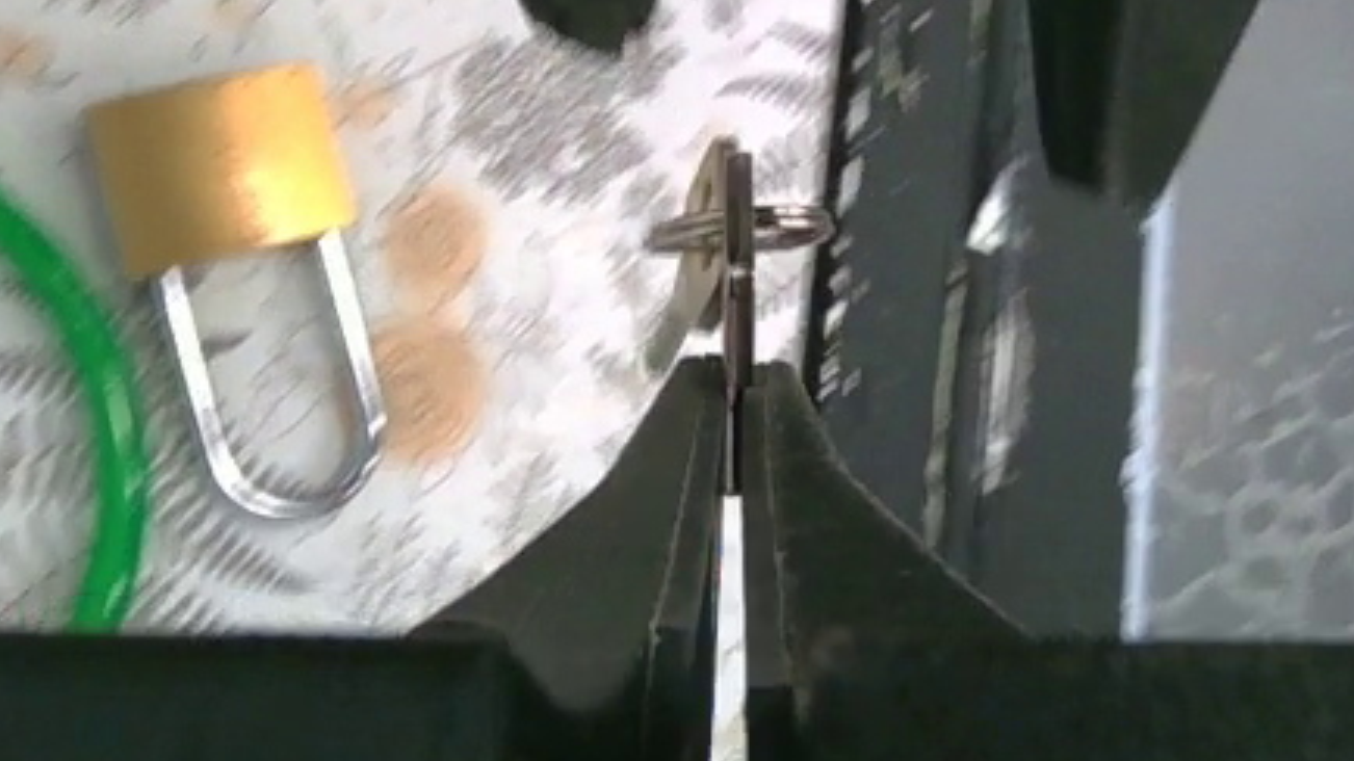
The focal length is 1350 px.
Operator: Does moving the brass padlock to the image centre require decreasing its x-coordinate?
Robot: No.
Operator: Is the brass padlock closer to the left or right edge of the photo?
Robot: Left.
